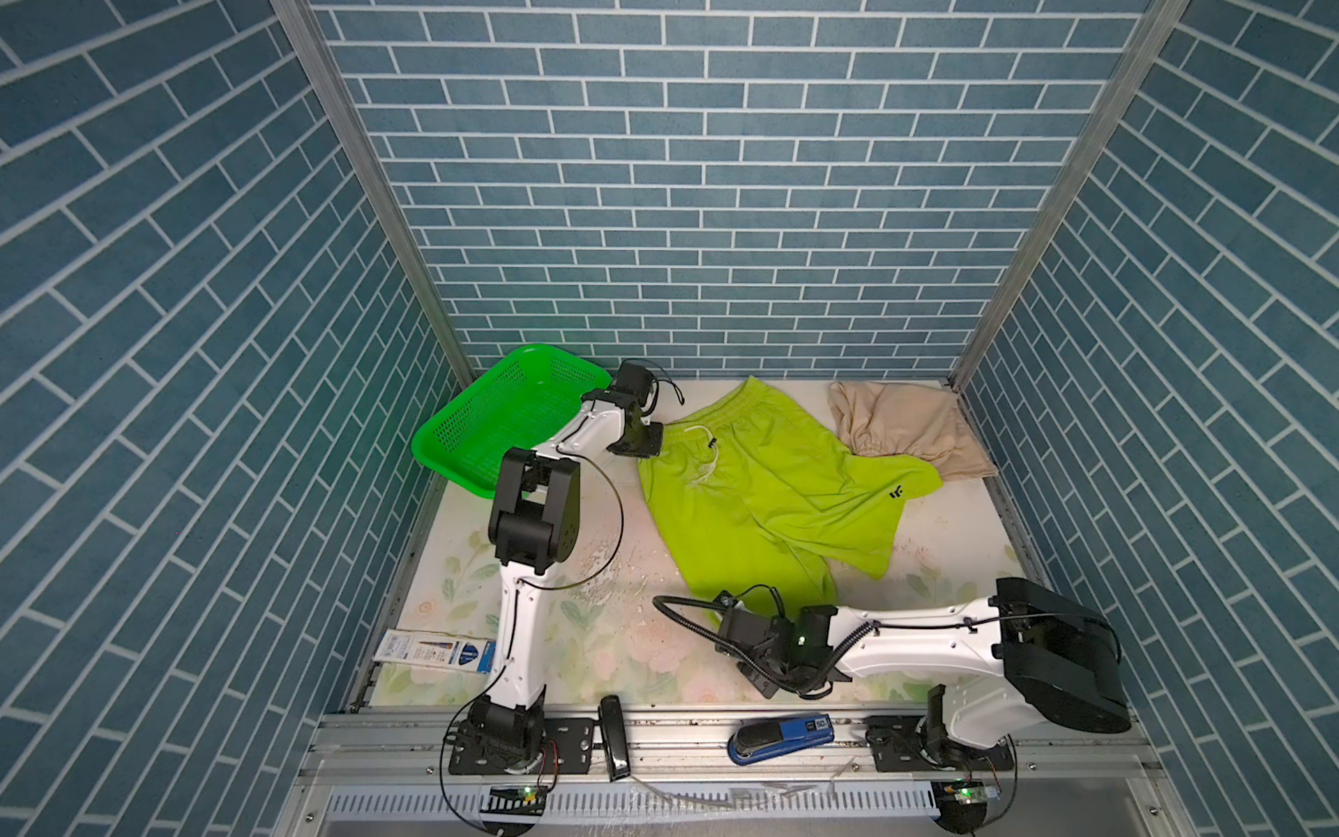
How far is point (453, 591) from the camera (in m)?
0.918
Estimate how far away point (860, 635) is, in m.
0.530
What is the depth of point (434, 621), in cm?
88.1
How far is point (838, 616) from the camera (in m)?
0.582
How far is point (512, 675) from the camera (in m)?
0.642
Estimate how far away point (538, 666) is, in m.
0.671
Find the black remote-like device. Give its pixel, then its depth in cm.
(609, 714), 74.6 cm
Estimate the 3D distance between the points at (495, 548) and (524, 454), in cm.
11.9
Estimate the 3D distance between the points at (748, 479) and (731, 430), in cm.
13.4
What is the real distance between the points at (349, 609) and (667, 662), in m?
0.531
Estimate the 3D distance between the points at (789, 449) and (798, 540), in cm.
21.5
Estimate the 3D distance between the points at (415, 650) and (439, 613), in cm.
7.1
